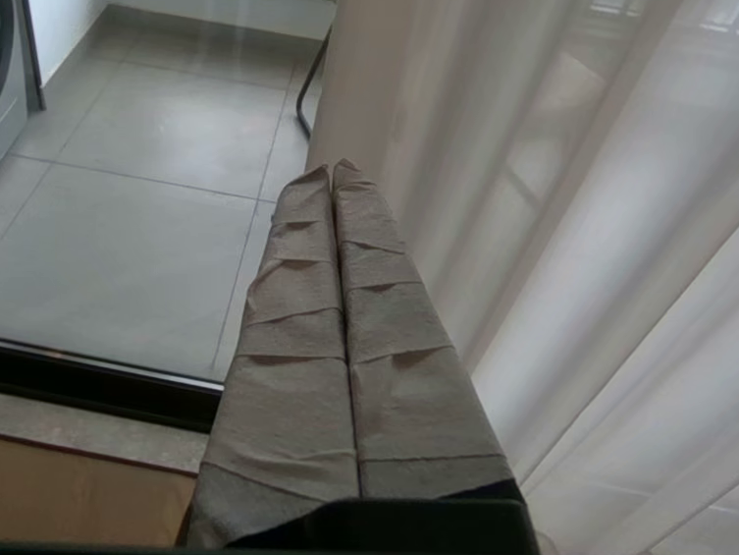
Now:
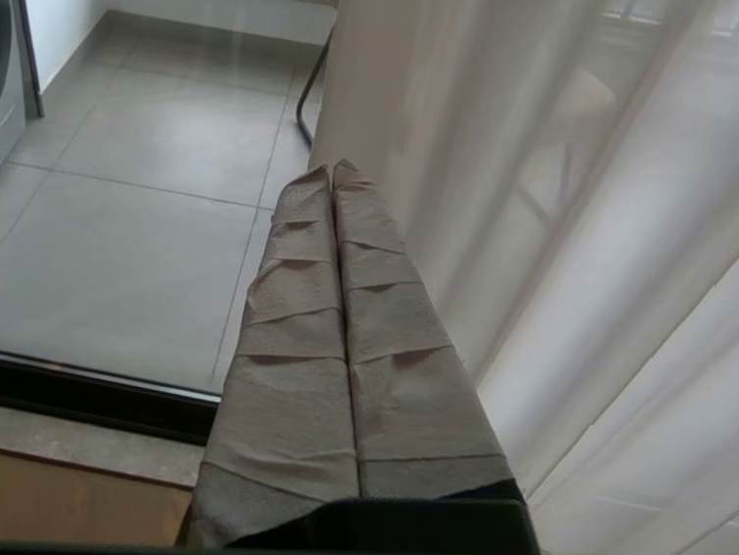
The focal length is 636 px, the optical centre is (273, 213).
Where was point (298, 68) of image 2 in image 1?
[298, 62]
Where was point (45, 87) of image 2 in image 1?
[47, 81]
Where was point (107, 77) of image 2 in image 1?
[109, 71]
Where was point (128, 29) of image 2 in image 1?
[129, 24]
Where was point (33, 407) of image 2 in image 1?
[36, 394]
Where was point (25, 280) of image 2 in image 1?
[27, 270]
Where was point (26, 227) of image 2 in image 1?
[28, 218]
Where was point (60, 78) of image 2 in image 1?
[61, 71]
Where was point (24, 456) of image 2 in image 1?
[27, 442]
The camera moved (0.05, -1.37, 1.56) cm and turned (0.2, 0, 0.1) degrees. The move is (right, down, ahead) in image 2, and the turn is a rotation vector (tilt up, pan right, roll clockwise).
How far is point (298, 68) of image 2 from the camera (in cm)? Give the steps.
Same point in image 1: (298, 62)
Lens distortion: small
Without the rotation = (298, 62) rotated by (-0.2, 0, -0.1) degrees = (298, 64)
Disparity in y = 64 - 68 = -4 px, too small to triangulate
Depth by eye: about 209.9 cm
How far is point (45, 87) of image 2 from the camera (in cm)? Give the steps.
Same point in image 1: (47, 81)
Lens distortion: small
Without the rotation = (47, 81) rotated by (-0.2, 0, -0.1) degrees = (47, 84)
Disparity in y = 84 - 87 = -3 px, too small to triangulate
Depth by eye: about 187.6 cm
